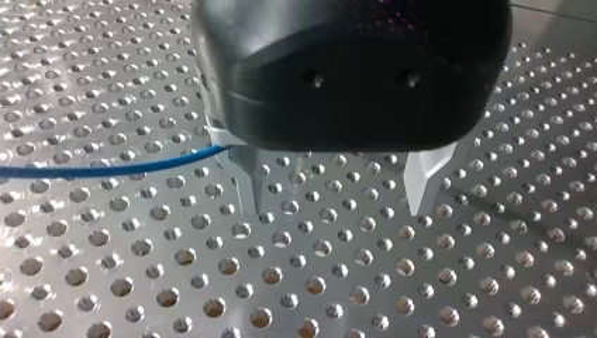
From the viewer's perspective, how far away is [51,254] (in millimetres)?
188

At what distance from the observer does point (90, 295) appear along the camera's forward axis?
0.587 ft

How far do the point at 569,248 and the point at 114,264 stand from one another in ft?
0.729

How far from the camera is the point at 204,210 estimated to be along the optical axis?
21.1cm

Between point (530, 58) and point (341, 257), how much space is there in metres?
0.243

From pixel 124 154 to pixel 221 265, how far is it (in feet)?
0.281

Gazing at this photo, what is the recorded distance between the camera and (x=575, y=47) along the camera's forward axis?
1.156ft

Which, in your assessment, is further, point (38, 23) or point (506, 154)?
point (38, 23)

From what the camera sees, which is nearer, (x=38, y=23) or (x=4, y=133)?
(x=4, y=133)

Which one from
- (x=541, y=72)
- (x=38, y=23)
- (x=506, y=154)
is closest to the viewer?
(x=506, y=154)

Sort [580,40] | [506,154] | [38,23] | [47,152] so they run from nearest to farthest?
[47,152] → [506,154] → [38,23] → [580,40]

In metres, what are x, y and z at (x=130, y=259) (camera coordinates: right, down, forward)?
(-0.076, 0.036, 0.190)

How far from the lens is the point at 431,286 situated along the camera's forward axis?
0.198m

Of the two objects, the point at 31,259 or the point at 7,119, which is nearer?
the point at 31,259

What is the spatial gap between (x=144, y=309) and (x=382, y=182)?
13.5 cm

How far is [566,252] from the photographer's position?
0.219 m

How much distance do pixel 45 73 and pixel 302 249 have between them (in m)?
0.193

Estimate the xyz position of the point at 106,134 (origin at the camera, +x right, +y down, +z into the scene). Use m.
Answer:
(-0.107, -0.024, 0.236)

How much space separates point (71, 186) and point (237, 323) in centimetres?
10.9

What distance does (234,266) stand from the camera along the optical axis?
0.198m

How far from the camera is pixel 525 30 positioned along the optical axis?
1.188 ft

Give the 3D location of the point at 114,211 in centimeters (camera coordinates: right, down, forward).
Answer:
(-8.9, 1.6, 20.5)

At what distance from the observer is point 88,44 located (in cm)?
28.4
